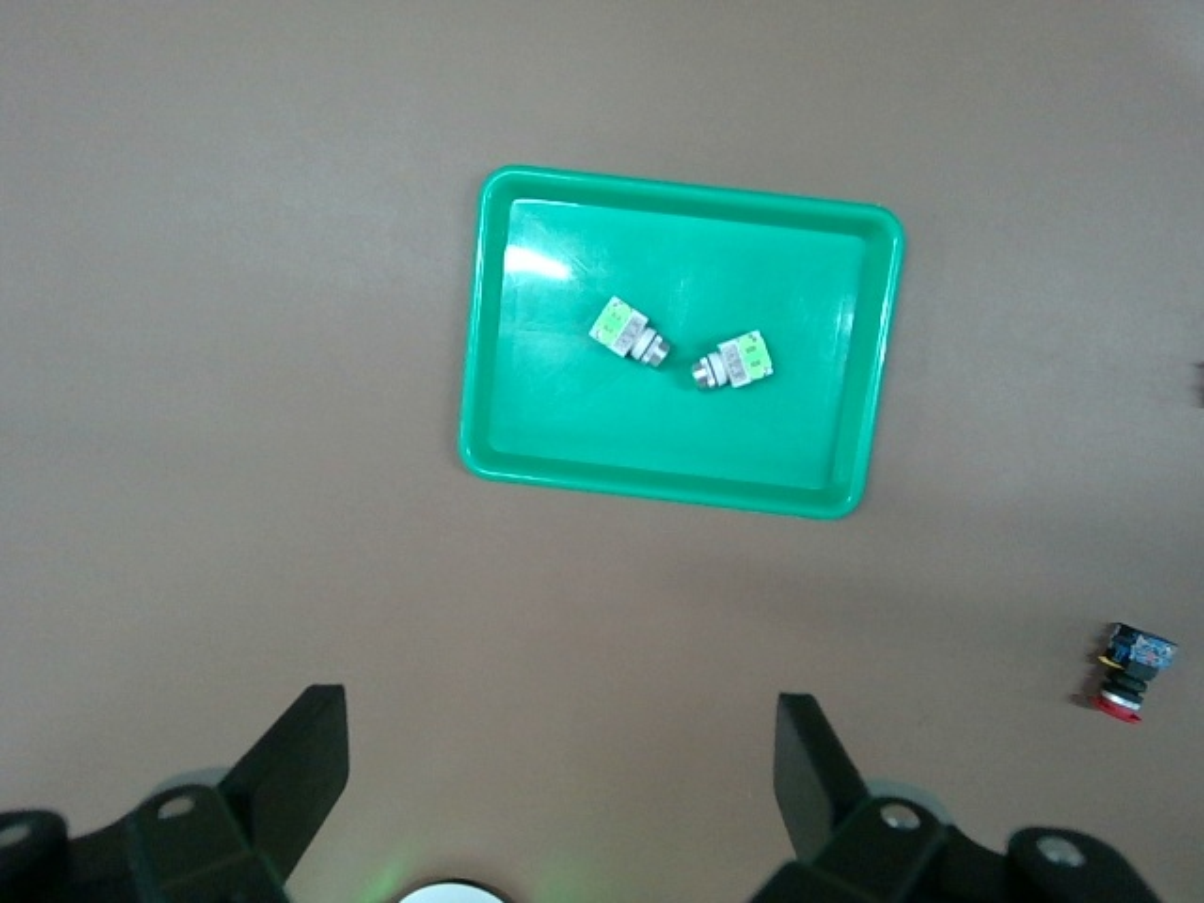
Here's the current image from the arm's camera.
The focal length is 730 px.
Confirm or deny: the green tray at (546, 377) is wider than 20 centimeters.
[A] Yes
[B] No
[A]
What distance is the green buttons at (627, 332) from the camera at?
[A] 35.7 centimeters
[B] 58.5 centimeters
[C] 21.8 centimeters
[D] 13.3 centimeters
[B]
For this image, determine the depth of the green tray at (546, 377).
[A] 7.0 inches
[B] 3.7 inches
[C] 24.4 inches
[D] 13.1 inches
[C]
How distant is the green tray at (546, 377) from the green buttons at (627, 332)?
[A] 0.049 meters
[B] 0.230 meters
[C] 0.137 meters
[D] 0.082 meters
[D]
